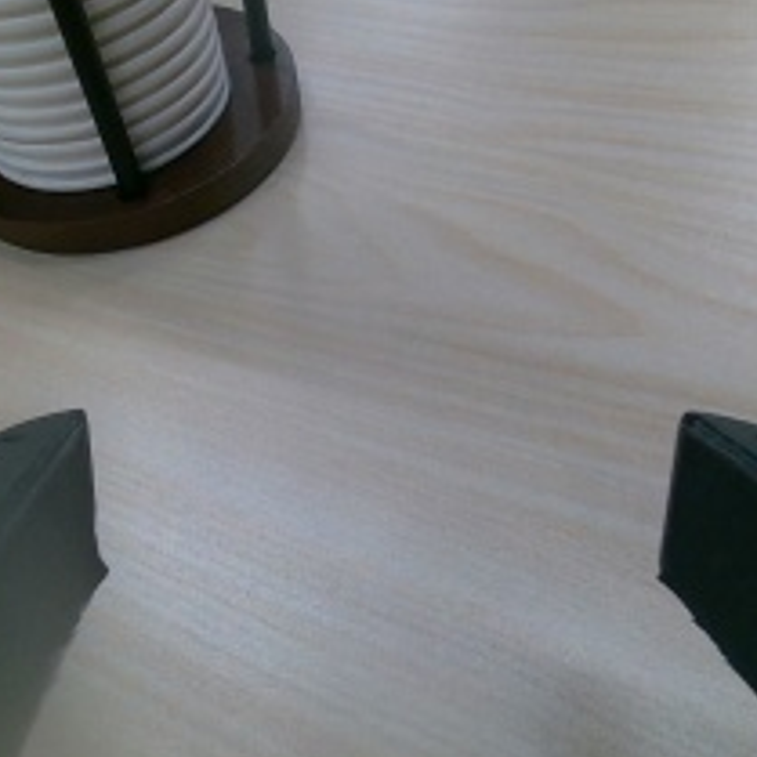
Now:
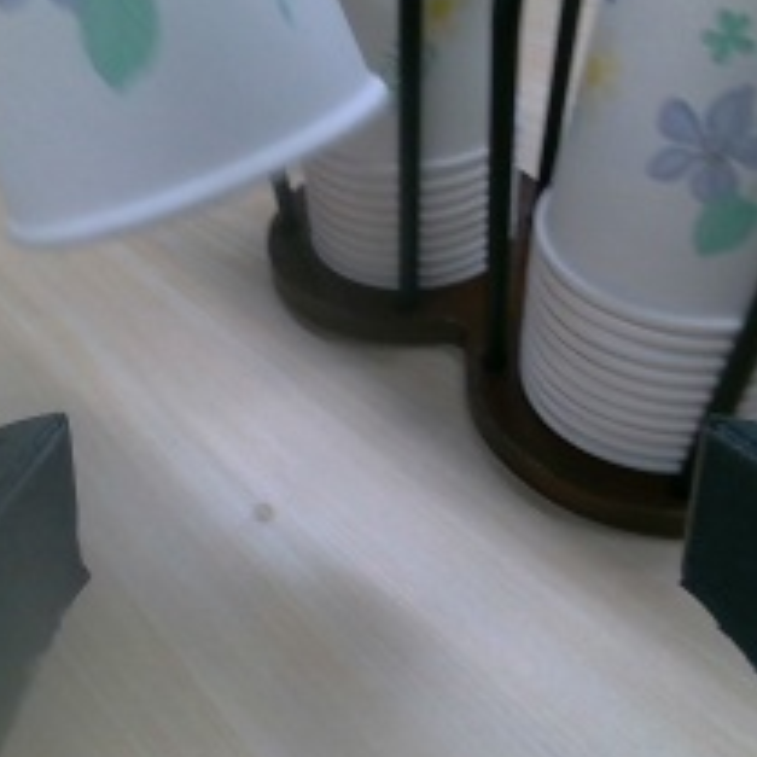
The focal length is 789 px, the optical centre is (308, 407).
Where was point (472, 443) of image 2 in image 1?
out of view
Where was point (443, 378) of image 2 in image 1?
out of view
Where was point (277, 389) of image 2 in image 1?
out of view
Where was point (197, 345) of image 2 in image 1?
out of view
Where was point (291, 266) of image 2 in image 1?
out of view
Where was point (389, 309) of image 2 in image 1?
out of view
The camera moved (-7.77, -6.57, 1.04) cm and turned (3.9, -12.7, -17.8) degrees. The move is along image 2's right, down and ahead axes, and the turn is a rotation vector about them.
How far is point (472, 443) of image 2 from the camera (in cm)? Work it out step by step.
Same point in image 1: out of view, so can't triangulate
Depth ≈ 23.0 cm
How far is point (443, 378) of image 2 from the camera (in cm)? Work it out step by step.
Same point in image 1: out of view, so can't triangulate
Depth ≈ 24.9 cm
